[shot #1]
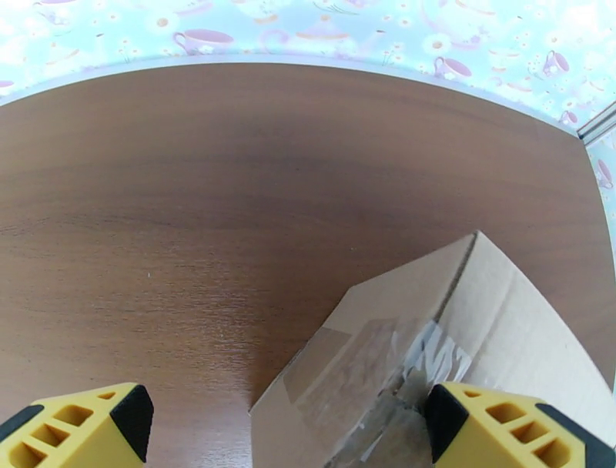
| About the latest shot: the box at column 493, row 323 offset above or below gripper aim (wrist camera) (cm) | up by 1.6 |
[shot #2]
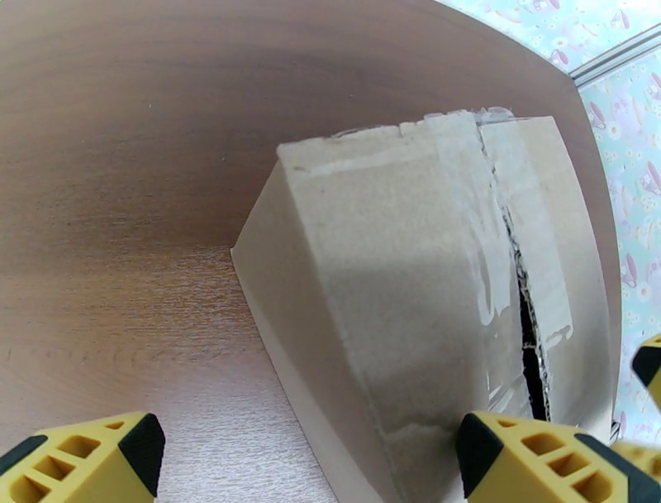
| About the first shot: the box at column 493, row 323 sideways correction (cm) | right by 6.8 |
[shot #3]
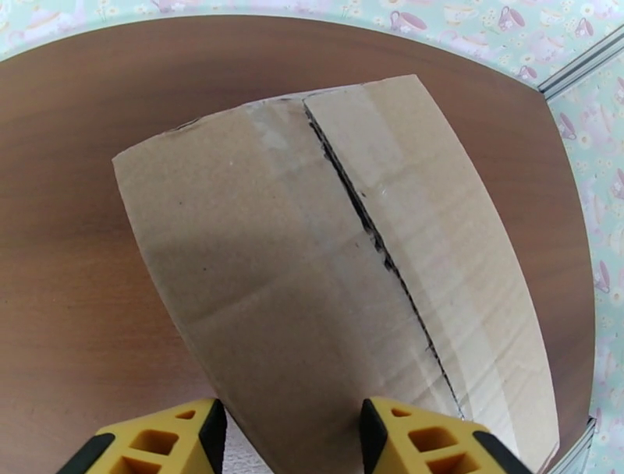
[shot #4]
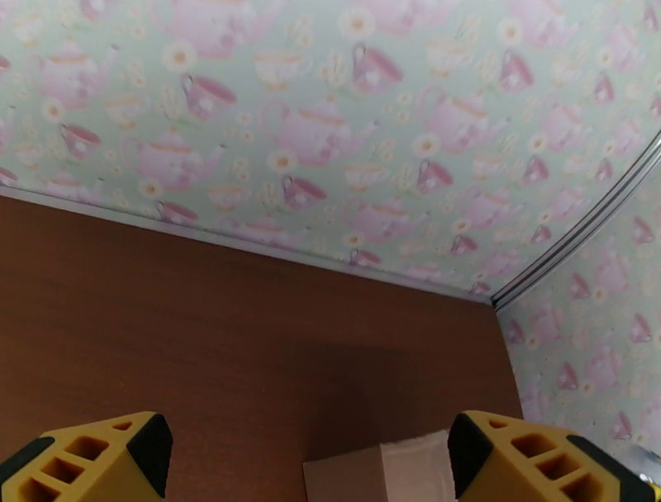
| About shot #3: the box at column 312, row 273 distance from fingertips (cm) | 4.0 |
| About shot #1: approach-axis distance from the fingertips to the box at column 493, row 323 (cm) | 1.2 |
